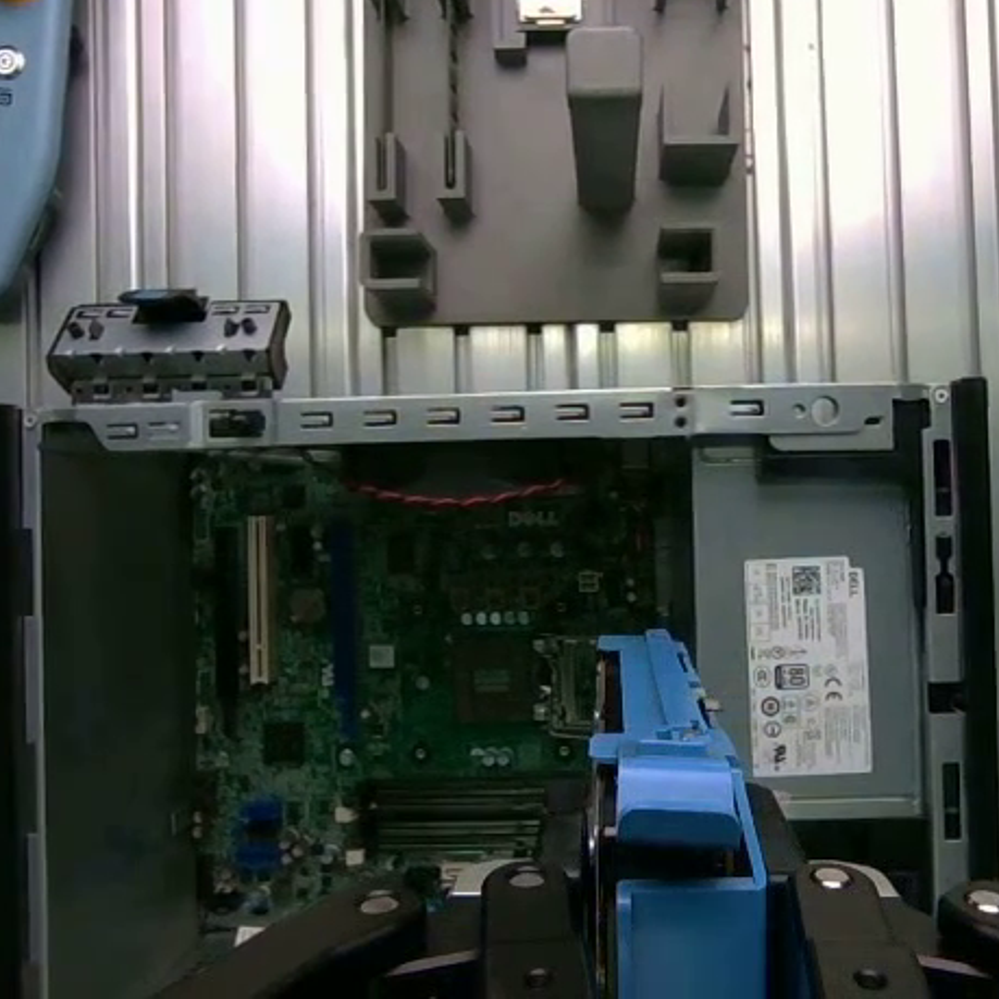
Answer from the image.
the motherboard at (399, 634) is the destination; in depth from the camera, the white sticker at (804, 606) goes farther
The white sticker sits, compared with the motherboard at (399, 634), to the right in the photo.
